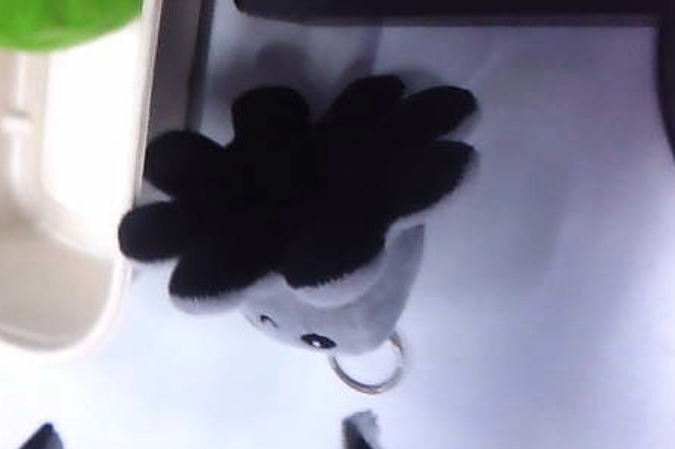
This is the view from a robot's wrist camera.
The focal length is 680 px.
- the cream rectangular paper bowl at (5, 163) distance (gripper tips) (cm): 20
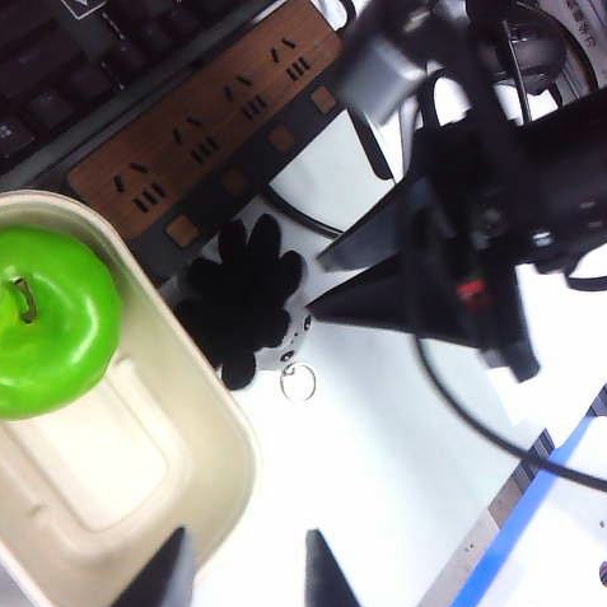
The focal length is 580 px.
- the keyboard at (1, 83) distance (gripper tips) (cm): 25
